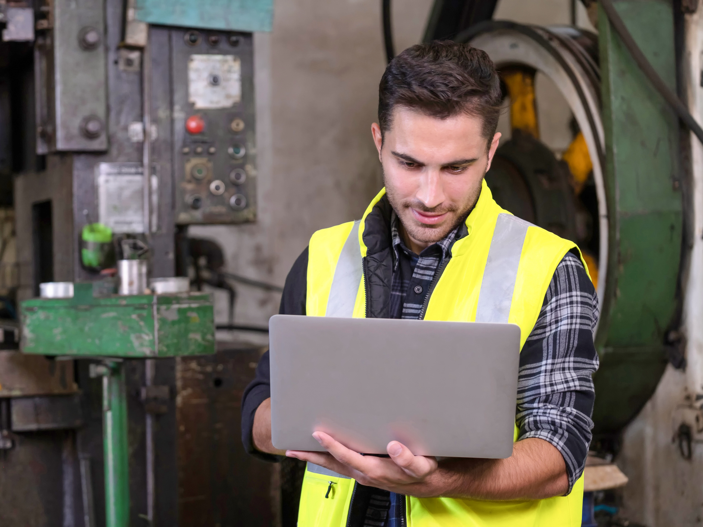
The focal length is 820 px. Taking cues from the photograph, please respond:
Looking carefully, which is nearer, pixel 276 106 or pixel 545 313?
pixel 545 313

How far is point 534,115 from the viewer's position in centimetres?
301

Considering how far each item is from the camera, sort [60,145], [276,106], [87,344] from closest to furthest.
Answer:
1. [87,344]
2. [60,145]
3. [276,106]

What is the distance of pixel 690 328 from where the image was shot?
2.29m

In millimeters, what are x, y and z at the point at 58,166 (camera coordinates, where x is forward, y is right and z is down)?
(2335, -832, -277)

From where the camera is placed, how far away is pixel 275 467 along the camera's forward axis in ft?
8.20

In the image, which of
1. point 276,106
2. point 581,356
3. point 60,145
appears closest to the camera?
point 581,356

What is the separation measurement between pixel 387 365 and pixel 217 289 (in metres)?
3.15

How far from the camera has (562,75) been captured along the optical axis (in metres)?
2.53

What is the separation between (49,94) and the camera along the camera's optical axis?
2238 millimetres

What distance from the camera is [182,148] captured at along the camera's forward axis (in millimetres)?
2251

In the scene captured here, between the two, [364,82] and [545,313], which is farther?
[364,82]

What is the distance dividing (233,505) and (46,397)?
0.63m

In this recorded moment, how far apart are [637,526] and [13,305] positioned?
7.35 ft

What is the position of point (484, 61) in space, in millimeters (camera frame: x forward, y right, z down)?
(1191, 192, -292)

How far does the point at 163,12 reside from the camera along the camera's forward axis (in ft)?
7.23

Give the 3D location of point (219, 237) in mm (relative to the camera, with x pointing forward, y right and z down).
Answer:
(4114, -659, -129)

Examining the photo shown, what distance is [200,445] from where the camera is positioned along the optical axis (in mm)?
2359

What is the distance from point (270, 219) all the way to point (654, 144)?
89.2 inches

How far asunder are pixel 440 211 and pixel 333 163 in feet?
10.3

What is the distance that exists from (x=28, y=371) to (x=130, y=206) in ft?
1.69

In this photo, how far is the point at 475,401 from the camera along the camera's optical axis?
955mm
